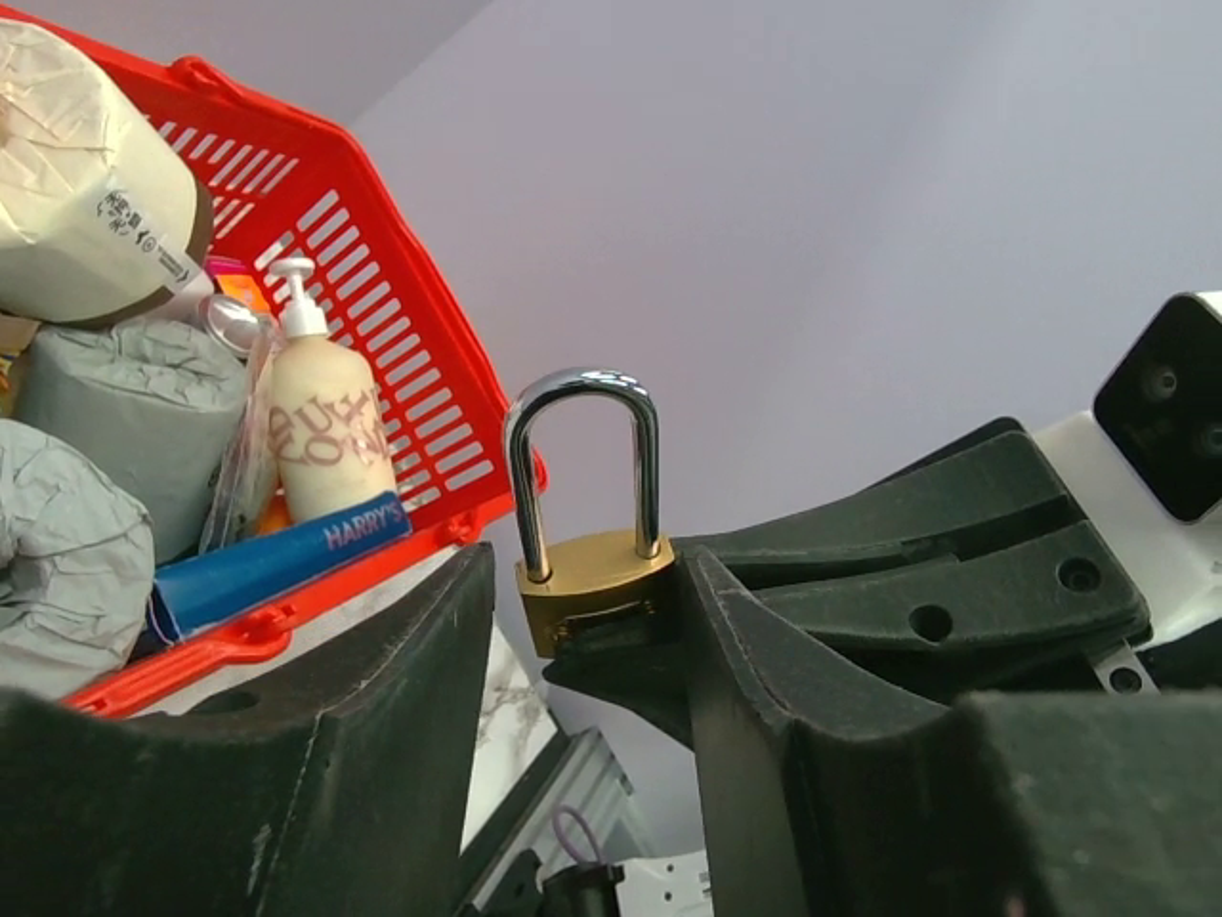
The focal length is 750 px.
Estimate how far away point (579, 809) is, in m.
0.799
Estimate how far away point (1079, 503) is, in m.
0.181
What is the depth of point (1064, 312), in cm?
65.4
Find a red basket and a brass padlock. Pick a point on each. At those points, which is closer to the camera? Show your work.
Red basket: pixel (294, 186), depth ~ 56.5 cm
Brass padlock: pixel (592, 577), depth ~ 14.2 cm
Depths: 14.2 < 56.5
Closer: brass padlock
